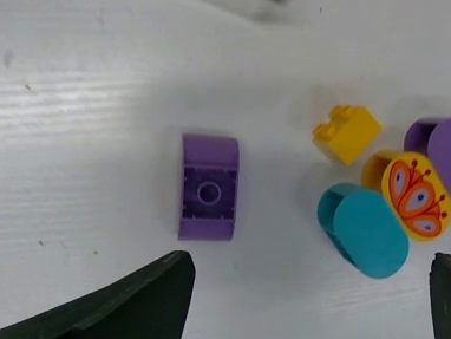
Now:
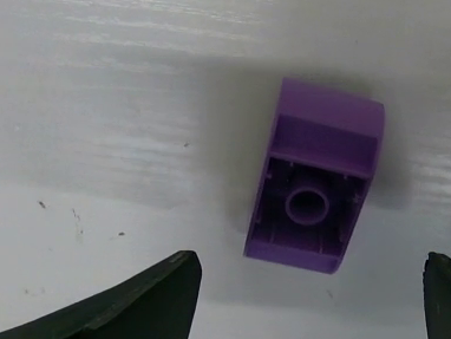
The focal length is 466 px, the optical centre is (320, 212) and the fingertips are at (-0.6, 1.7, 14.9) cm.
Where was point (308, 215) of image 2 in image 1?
[211, 198]
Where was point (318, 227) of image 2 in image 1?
[217, 205]
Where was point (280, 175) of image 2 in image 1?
[191, 178]
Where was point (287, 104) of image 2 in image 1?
[187, 142]
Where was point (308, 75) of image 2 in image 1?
[195, 131]
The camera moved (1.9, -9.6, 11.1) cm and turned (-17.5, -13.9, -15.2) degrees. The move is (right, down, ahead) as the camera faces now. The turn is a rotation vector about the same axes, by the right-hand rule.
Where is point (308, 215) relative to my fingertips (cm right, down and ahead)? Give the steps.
Same point in image 1: (211, 198)
Lens distortion: small
Corrected for the turn = (211, 198) rotated by (17.5, 13.9, 15.2) degrees = (350, 38)
Parallax in y = 38 − 215 = -177 px
Pixels from centre = 38 − 212 = -174 px
Depth = (focal length × move down − pixels from centre × move ahead) / parallax = (466 × (-9.6) − (-174) × 11.1) / (-177) = (-4473.6 − (-1931.4)) / (-177) = -2542.2 / (-177) = 14.4 cm
Right of the camera = (x − centre x) × depth / focal length = (308 − 320) × 14.4 / 466 = -0.4 cm
Down from the camera = (y − centre y) × depth / focal length = (215 − 212) × 14.4 / 466 = 0.1 cm
Offset = (right, down, depth) − fingertips = (-0.4, 0.1, 14.4) − (-0.6, 1.7, 14.9) = (0.2, -1.6, -0.5) cm
Between the fingers? maybe
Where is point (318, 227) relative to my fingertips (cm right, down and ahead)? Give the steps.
Same point in image 1: (217, 205)
Lens distortion: small
Corrected for the turn = (217, 205) rotated by (17.5, 13.9, 15.2) degrees = (354, 47)
Parallax in y = 47 − 227 = -180 px
Pixels from centre = 47 − 212 = -165 px
Depth = (focal length × move down − pixels from centre × move ahead) / parallax = (466 × (-9.6) − (-165) × 11.1) / (-180) = (-4473.6 − (-1831.5)) / (-180) = -2642.1 / (-180) = 14.7 cm
Right of the camera = (x − centre x) × depth / focal length = (318 − 320) × 14.7 / 466 = -0.1 cm
Down from the camera = (y − centre y) × depth / focal length = (227 − 212) × 14.7 / 466 = 0.5 cm
Offset = (right, down, depth) − fingertips = (-0.1, 0.5, 14.7) − (-0.6, 1.7, 14.9) = (0.5, -1.2, -0.2) cm
Between the fingers? maybe
